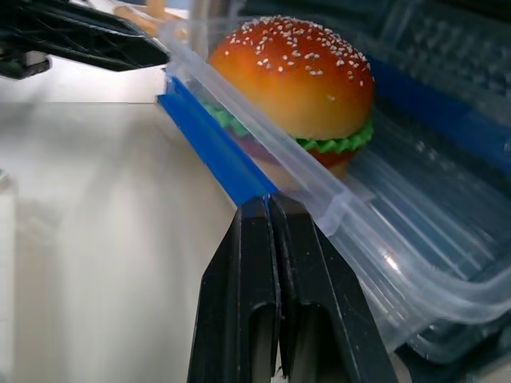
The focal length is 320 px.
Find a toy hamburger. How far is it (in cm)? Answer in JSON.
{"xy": [311, 83], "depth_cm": 16.1}
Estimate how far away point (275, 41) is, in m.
0.168
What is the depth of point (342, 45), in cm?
18.2
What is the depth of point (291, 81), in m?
0.161
